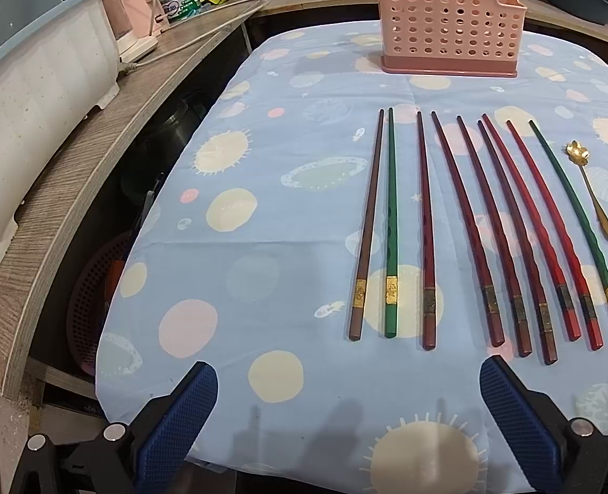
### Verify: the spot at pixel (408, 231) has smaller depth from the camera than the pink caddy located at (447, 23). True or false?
true

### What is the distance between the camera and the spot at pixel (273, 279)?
I'd say 231 millimetres.

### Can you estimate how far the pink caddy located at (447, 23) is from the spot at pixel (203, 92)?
Just about 518 millimetres.

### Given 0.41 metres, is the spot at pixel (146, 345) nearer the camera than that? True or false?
true

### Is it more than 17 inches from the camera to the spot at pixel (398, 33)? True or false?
false

